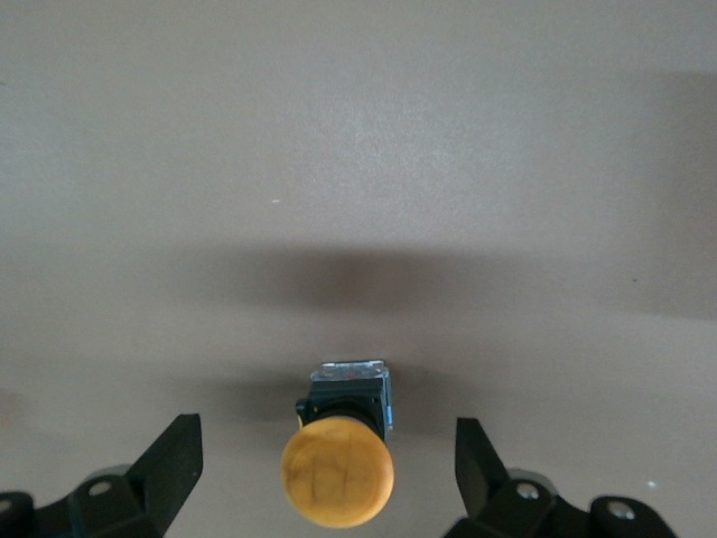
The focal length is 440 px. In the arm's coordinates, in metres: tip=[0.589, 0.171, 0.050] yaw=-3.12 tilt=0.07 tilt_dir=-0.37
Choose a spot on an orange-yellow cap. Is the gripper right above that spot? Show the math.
Orange-yellow cap: at (337, 472)
Spot straight below the gripper: (332, 428)
Offset right in the image ≈ 0.004 m
Offset up in the image ≈ -0.004 m
Image right, in the arm's axes = (cos(yaw), sin(yaw)) = (cos(-3.12), sin(-3.12)) = (-1.000, -0.022)
Image up, in the arm's axes = (-sin(yaw), cos(yaw)) = (0.022, -1.000)
Move = offset right × image right + offset up × image up = 0.004 × (-1.000, -0.022) + (-0.004) × (0.022, -1.000) = (-0.004, 0.004) m
Target = tip + move = (0.589, 0.171) + (-0.004, 0.004) = (0.585, 0.175) m
Length of the move = √((-0.004)² + 0.004²) = 0.006 m
Lined up (within 0.02 m)? 0.006 < 0.02, so yes
